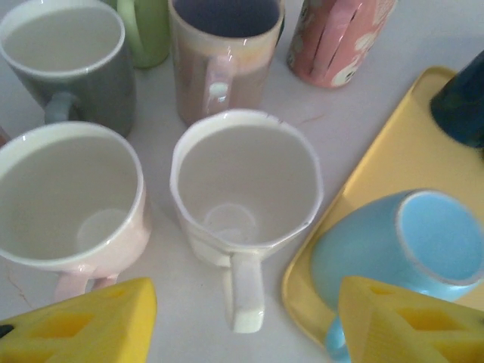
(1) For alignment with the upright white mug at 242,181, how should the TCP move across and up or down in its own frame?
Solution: Left by 0.3 centimetres, down by 3.0 centimetres.
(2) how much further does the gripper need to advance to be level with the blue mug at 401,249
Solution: 6.0 centimetres.
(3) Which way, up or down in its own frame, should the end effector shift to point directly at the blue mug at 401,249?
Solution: Down.
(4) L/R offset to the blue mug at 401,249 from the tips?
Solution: Right by 8.4 centimetres.
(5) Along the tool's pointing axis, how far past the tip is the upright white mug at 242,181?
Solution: 14.0 centimetres.
